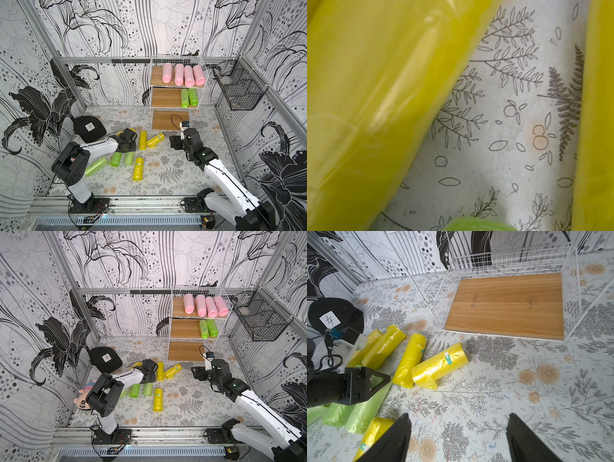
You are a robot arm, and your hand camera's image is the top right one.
Measured in 3D, the distance from pixel (503, 42) to pixel (341, 168) is 0.093 metres.
From the lens, pixel (341, 168) is about 0.062 metres away.
The z-distance from the camera to pixel (479, 103) is 0.109 metres.
